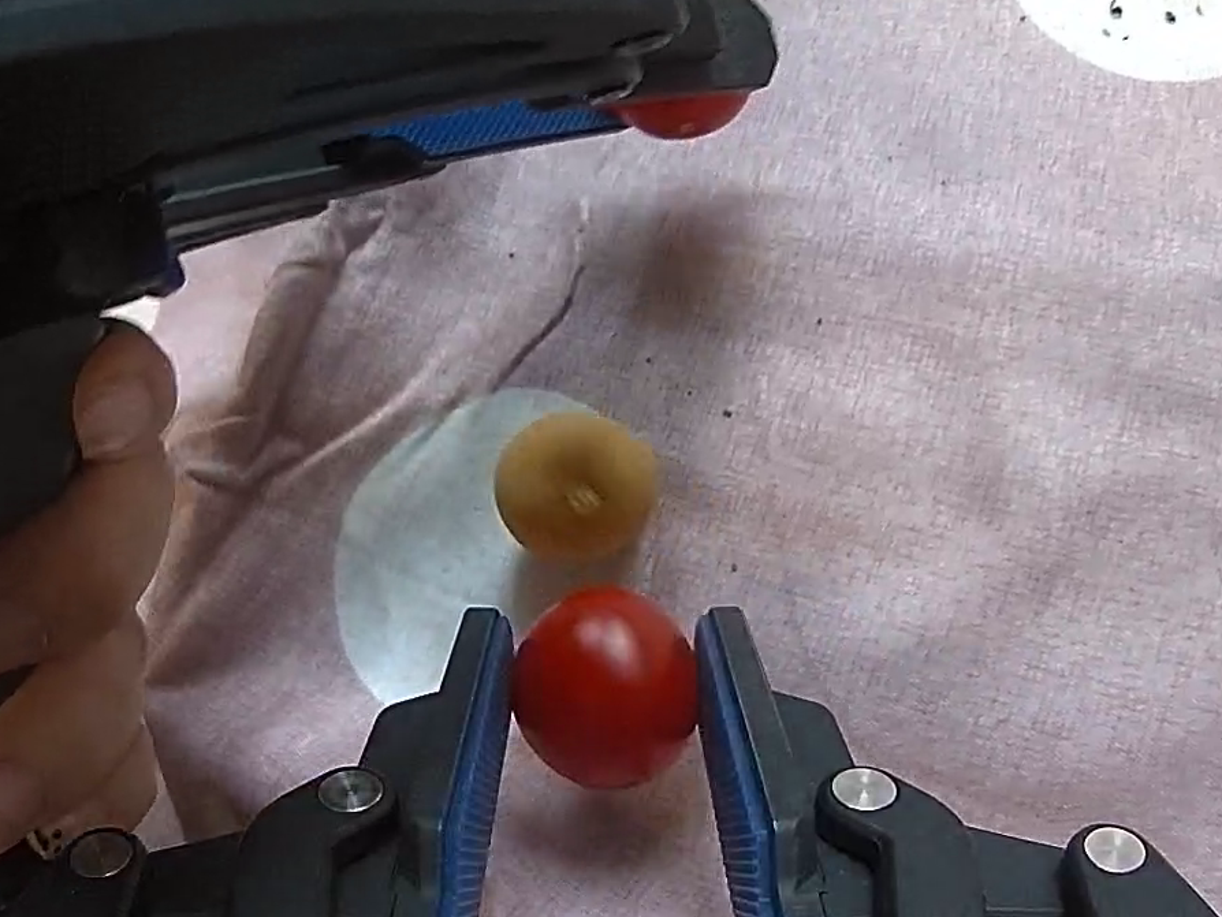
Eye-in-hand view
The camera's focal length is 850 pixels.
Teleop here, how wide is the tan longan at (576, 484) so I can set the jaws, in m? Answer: 0.026 meters
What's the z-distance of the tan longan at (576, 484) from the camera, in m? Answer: 0.135 meters
